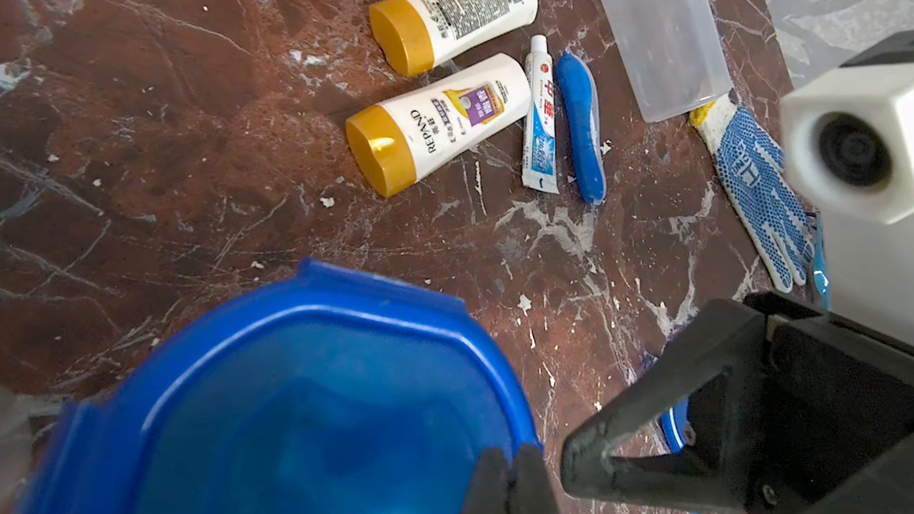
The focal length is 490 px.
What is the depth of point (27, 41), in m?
0.189
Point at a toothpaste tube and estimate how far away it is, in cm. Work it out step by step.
Location: (540, 114)
Edges: (540, 35), (540, 191)
Apparent size = 191 − 35 = 156 px
Actual size ≈ 10.7 cm
Distance from the camera = focal length × actual size / apparent size = 490 × 10.7 / 156 = 33.6 cm
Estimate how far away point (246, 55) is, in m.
0.237
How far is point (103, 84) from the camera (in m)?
0.200
